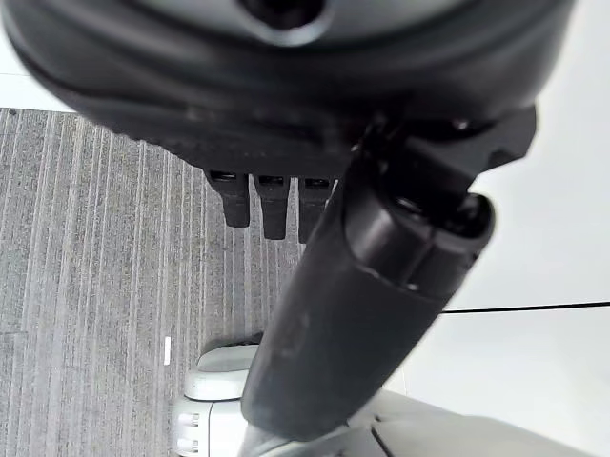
Q: depth from camera for the spot at (534, 71)
Answer in a sentence.
A: The estimated depth of the spot at (534, 71) from the camera is 0.045 metres.
Q: What's the depth to the spot at (461, 110)? Answer in a sentence.
A: From where the picture was taken, the spot at (461, 110) is about 0.049 metres away.
Q: Depth check: is the spot at (381, 88) in front of the spot at (443, 415) from the camera's point of view?
A: yes
Q: What's farther from the viewpoint: the spot at (128, 150) or the spot at (559, 65)? Answer in a sentence.
A: From the camera's viewpoint, the farther of the spot at (128, 150) and the spot at (559, 65) is the spot at (128, 150).
